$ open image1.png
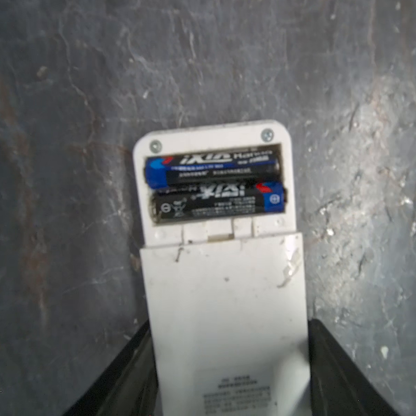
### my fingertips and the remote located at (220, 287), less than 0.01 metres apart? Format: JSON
{"result": false}

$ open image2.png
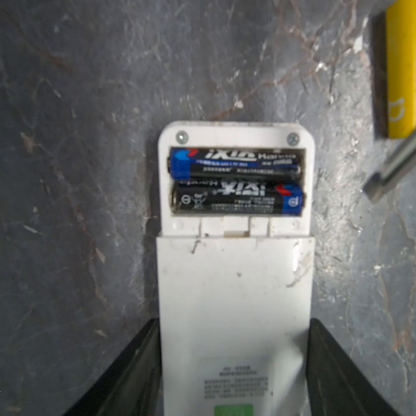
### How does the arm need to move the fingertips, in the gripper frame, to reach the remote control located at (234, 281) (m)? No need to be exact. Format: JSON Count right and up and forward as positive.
{"right_m": 0.00, "up_m": 0.03, "forward_m": 0.00}

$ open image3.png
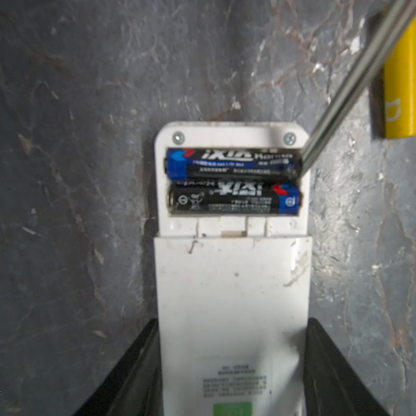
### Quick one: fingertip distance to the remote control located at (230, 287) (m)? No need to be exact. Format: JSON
{"result_m": 0.03}

